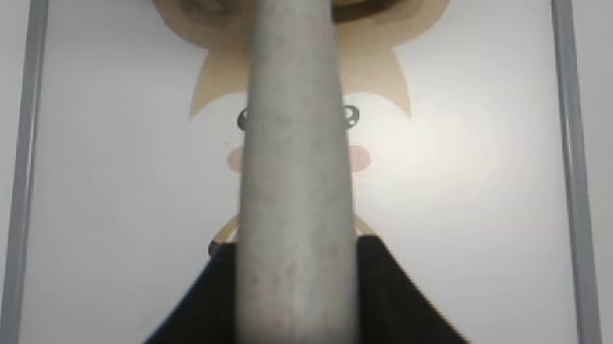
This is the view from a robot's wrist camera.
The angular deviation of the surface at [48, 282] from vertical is 89 deg.
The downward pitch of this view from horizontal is 79 deg.
